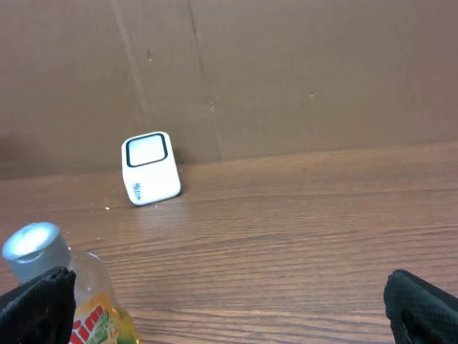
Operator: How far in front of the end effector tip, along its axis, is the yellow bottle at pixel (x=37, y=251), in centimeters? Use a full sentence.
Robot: Counting only the direction the gripper points, the yellow bottle at pixel (x=37, y=251) is ahead of the jaw tips by 6.9 centimeters.
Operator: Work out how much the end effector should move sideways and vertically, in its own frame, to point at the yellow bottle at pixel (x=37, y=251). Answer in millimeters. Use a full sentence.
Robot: Aligning the claw with the yellow bottle at pixel (x=37, y=251) in the tool frame takes 116 millimeters to the left and 45 millimeters down.
